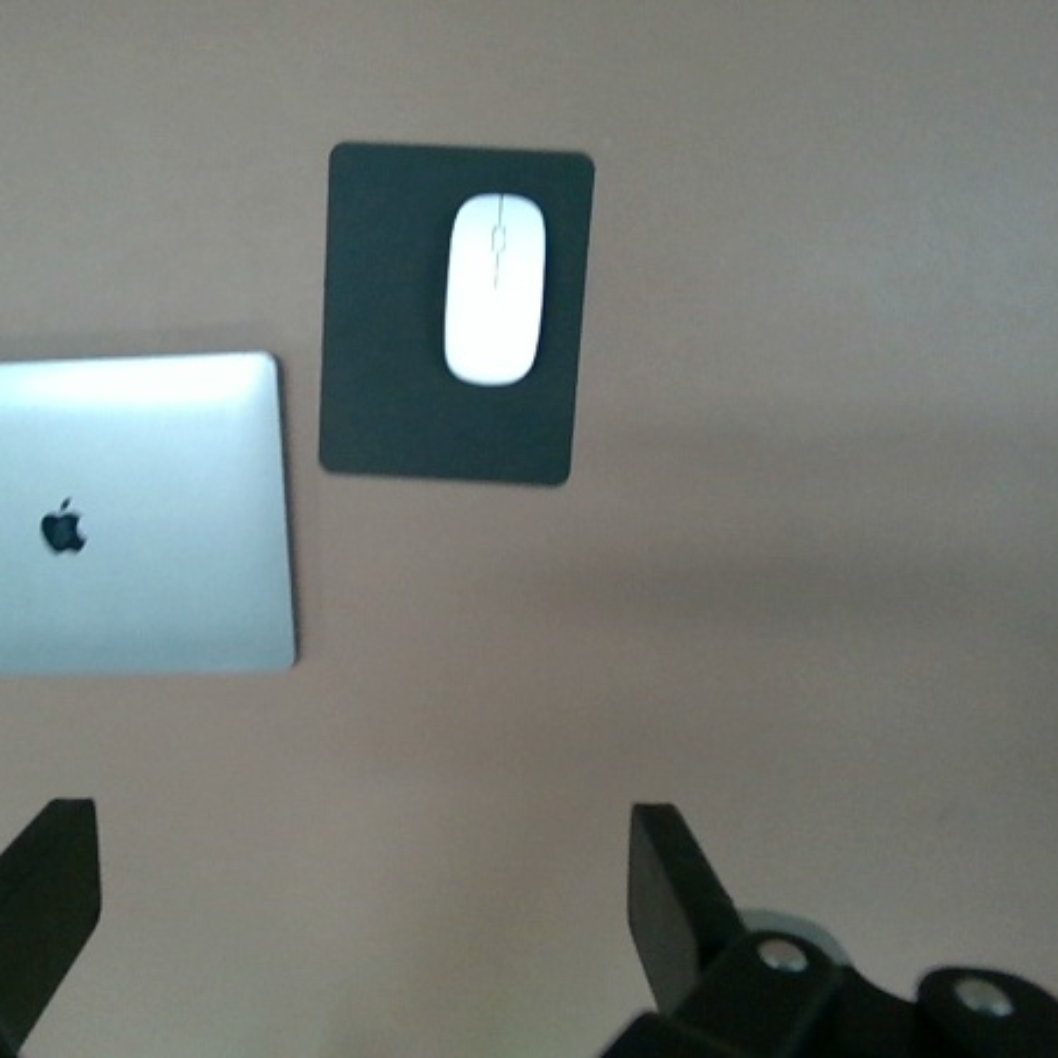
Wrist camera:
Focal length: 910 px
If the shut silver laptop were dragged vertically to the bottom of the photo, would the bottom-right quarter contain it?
No.

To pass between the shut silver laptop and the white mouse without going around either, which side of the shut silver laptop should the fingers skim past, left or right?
Right.

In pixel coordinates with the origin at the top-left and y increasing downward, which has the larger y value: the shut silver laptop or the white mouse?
The shut silver laptop.

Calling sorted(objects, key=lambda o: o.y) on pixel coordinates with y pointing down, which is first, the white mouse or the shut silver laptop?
The white mouse.

